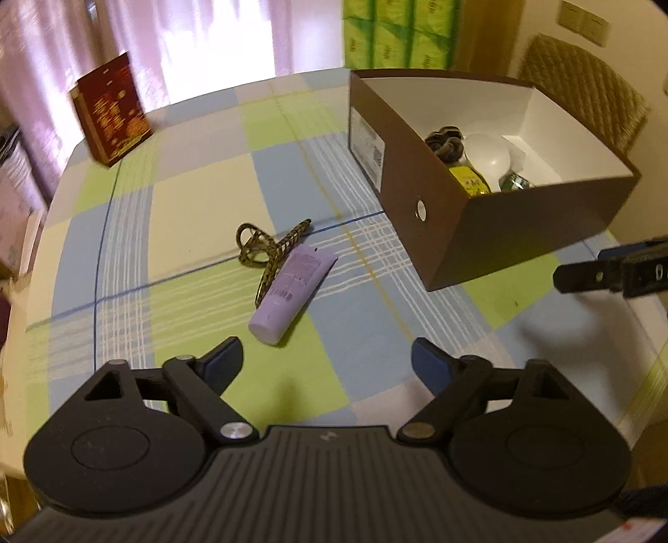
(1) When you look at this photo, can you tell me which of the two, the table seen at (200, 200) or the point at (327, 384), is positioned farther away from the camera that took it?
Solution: The table seen at (200, 200), it's more distant.
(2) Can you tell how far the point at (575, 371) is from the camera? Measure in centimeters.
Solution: Roughly 21.8 cm.
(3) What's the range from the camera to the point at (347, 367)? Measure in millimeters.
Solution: Around 236 mm.
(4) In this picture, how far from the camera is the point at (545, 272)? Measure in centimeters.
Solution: Approximately 28.6 cm.
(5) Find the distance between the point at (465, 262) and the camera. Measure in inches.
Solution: About 9.8 in from the camera.
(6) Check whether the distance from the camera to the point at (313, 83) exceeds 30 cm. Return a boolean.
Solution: True
